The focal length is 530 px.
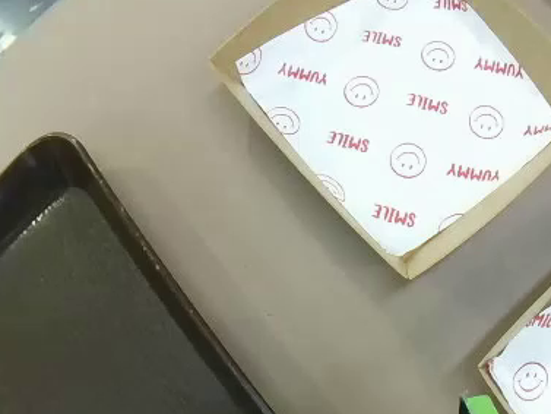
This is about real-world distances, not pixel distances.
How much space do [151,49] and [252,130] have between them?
0.279 feet

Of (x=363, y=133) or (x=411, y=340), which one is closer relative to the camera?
(x=411, y=340)

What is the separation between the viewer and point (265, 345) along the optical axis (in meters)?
0.242

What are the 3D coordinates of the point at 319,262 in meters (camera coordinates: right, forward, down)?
(0.021, 0.247, 0.026)

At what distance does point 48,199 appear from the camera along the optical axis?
28.1cm

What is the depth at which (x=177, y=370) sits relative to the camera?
243 millimetres

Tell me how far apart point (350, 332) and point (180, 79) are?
0.536 ft

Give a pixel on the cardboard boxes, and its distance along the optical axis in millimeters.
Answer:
(531,29), 229 millimeters

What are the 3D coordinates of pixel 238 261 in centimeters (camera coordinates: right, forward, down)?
(-1.8, 25.4, 2.6)

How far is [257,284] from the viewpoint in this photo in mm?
250

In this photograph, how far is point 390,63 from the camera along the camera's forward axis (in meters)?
0.261

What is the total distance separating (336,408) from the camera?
22.8cm

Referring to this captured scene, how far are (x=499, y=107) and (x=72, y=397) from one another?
0.263 m

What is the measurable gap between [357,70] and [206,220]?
0.351ft

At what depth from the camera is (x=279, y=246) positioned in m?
0.252

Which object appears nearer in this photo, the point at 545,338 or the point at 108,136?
the point at 545,338

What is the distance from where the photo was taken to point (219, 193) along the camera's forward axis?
0.265m

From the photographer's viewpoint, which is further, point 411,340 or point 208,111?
point 208,111
